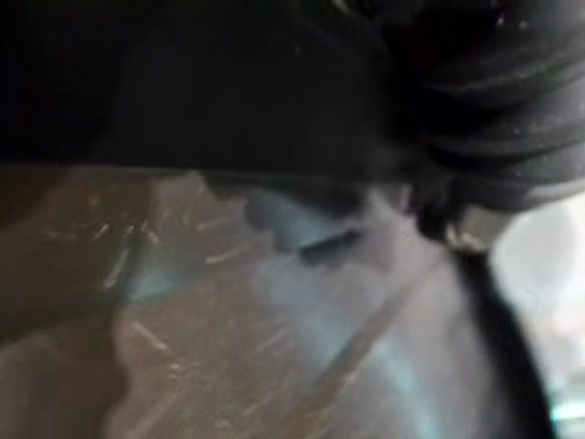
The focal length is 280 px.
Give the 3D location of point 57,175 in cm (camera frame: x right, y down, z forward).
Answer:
(-7.8, -1.7, 8.8)

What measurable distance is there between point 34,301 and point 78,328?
0.058ft

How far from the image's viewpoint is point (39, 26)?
80mm

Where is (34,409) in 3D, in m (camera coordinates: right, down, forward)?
(-0.078, 0.053, 0.079)

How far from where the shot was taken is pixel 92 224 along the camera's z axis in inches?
3.95

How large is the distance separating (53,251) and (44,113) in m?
0.043

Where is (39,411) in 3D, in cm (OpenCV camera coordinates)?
(-7.7, 5.4, 7.9)

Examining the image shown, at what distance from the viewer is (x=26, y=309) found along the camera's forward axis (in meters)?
0.083

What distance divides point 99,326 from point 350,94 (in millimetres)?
185

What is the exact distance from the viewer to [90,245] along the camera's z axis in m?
0.101

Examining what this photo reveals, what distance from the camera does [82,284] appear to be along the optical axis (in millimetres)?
99

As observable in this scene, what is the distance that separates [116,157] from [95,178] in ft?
0.036

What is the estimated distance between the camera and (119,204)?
0.356ft

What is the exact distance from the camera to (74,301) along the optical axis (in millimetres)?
96

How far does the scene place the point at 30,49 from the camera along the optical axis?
3.08 inches

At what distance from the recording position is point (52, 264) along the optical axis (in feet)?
0.294
